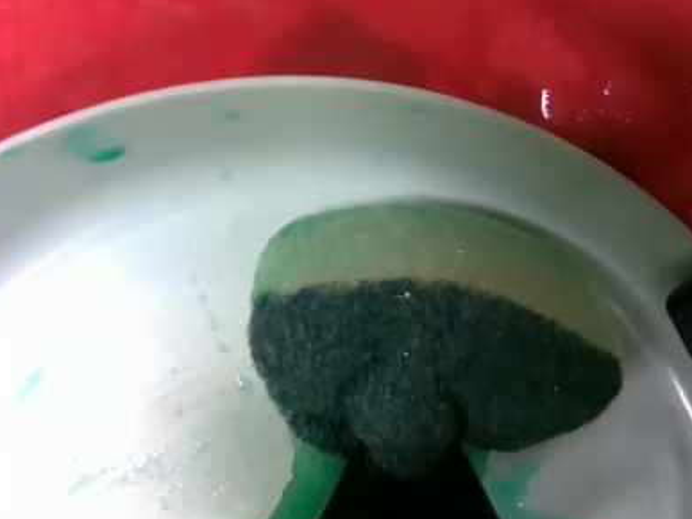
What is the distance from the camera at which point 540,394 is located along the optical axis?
0.096m

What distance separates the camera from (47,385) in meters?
0.103

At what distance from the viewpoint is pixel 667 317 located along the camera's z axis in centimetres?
9.9

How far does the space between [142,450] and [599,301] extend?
8.5 cm

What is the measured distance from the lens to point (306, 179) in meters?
0.101

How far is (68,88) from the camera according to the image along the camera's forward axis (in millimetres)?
109

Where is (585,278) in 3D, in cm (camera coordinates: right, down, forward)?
(4.3, 0.3, 10.0)

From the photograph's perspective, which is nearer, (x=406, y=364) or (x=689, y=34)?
(x=406, y=364)

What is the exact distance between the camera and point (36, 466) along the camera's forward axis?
0.103m

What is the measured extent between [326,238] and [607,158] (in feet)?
0.201

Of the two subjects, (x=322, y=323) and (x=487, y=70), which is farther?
(x=487, y=70)

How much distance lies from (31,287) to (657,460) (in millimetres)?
119

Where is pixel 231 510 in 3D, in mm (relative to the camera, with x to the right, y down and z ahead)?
(-20, 45, 105)

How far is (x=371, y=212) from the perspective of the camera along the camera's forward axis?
3.94 inches

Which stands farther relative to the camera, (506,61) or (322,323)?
(506,61)

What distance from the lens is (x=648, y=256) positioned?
9.6 centimetres

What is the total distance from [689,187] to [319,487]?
95 mm

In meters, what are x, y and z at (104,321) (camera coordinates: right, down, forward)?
(-0.040, 0.010, 0.103)

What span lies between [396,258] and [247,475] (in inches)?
1.86

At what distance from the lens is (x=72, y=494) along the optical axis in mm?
104
